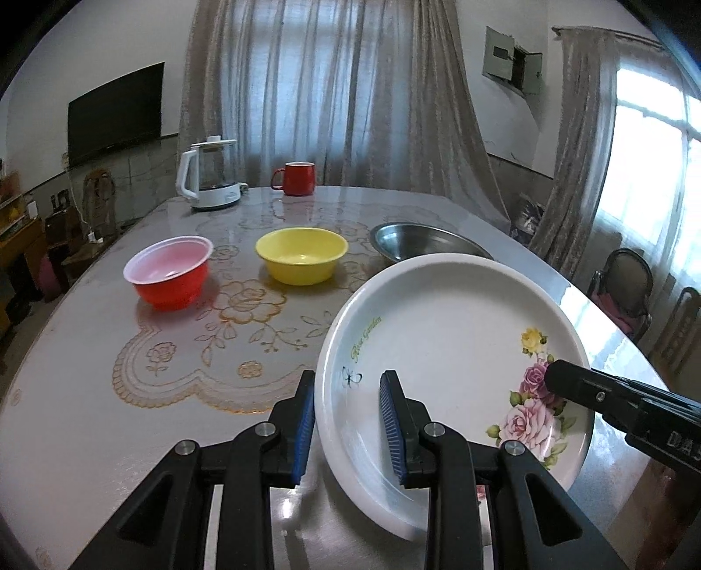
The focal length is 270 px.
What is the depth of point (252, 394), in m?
0.194
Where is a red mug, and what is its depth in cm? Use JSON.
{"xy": [296, 178], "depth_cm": 64.2}
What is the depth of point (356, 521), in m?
0.124
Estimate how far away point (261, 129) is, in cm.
141.3
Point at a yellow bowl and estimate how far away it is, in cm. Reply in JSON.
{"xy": [302, 254], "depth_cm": 37.8}
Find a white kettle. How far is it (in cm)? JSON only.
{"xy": [210, 180], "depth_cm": 52.4}
